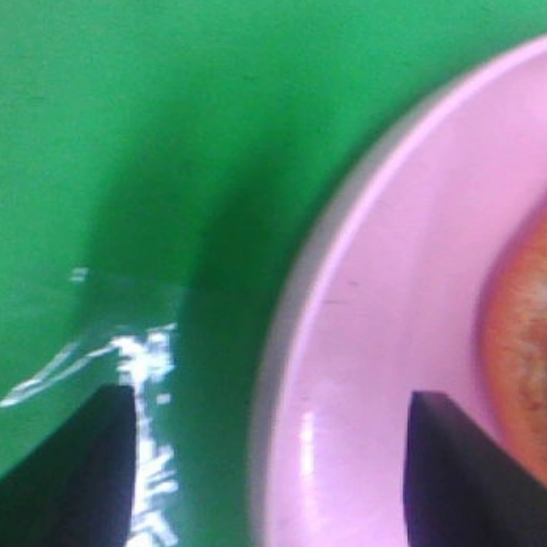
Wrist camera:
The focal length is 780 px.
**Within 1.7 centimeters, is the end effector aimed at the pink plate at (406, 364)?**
No

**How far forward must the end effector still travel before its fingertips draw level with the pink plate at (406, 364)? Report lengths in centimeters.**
Approx. 7.1 centimeters

